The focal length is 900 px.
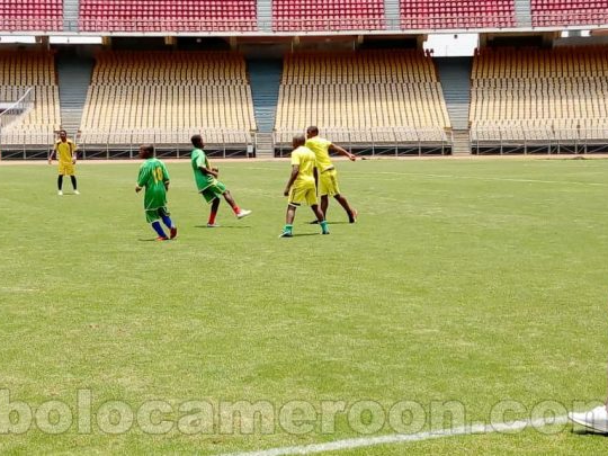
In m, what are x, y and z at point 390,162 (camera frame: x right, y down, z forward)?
(3.87, -2.93, 40.70)

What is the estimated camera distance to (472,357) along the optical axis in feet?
21.5

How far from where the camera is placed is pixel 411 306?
27.5 ft

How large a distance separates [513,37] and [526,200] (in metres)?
41.8

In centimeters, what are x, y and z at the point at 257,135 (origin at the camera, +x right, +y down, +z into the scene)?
(-262, -517, 5056)

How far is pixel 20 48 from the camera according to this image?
56.4 m

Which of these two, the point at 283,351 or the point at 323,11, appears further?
the point at 323,11

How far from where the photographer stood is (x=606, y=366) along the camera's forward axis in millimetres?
6299

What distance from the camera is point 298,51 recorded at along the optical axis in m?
58.5

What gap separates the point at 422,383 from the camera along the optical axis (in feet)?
19.4

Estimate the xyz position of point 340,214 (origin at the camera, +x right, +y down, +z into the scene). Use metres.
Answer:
(0.72, -0.27, 17.78)

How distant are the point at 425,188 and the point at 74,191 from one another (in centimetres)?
920

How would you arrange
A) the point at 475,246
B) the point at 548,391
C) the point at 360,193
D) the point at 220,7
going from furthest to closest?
the point at 220,7 → the point at 360,193 → the point at 475,246 → the point at 548,391

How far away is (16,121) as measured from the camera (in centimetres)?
5004

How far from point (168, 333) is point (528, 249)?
20.4 feet

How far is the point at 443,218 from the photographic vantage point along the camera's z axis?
16061 millimetres

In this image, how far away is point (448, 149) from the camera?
49.4 metres

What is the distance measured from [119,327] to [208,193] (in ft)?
27.4

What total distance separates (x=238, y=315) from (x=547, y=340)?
267 cm

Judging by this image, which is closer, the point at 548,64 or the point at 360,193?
the point at 360,193

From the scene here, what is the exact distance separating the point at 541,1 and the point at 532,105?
7.97 metres

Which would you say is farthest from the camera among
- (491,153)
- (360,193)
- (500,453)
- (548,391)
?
(491,153)

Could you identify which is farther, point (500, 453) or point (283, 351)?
point (283, 351)
